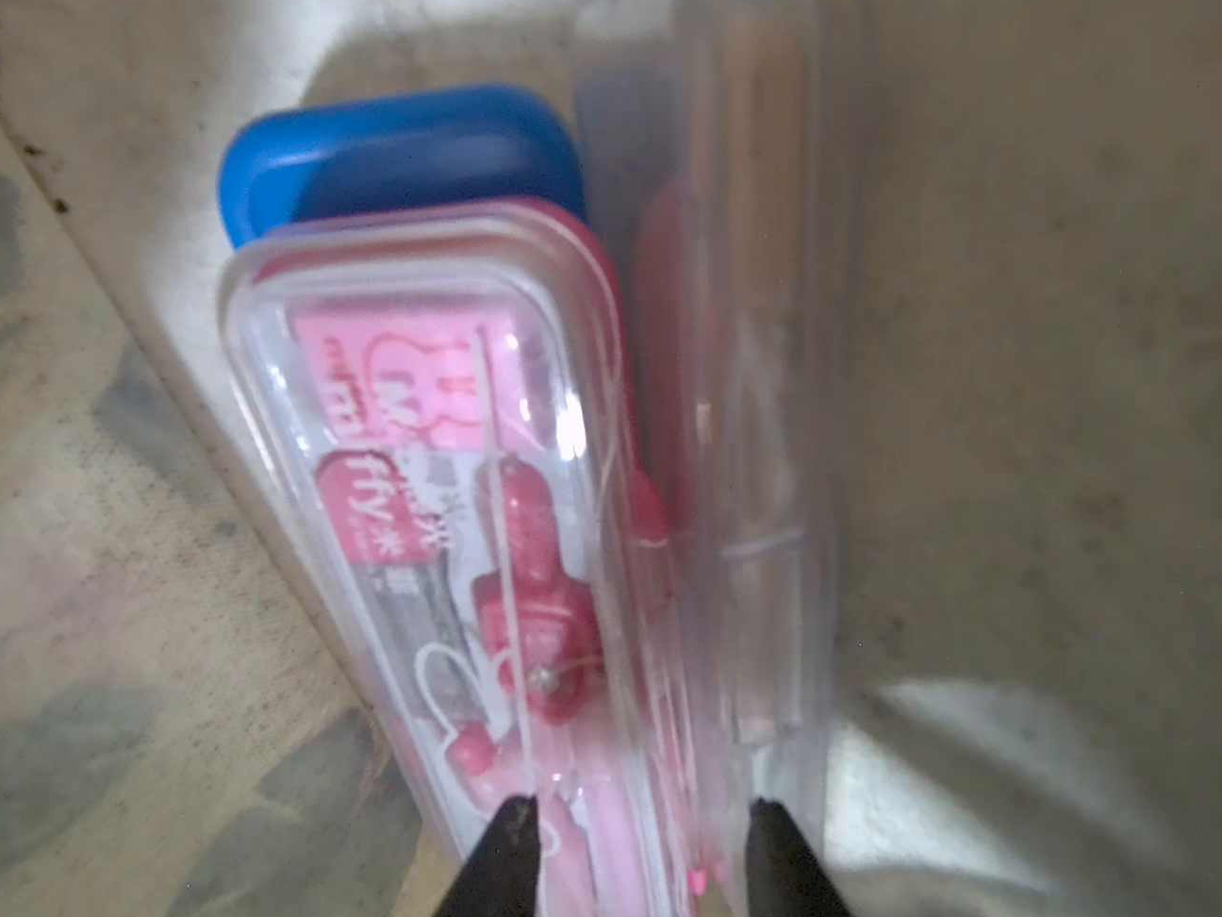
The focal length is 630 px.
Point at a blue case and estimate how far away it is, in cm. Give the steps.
Location: (478, 141)
Opposite edges: (220, 176), (575, 149)
Size in pixels = √((575 − 220)² + (176 − 149)²) = 356 px
True size ≈ 4.7 cm
Distance from the camera = focal length × true size / size in pixels = 630 × 4.7 / 356 = 8.3 cm
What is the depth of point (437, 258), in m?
0.071
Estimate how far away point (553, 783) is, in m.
0.102
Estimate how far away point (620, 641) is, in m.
0.091
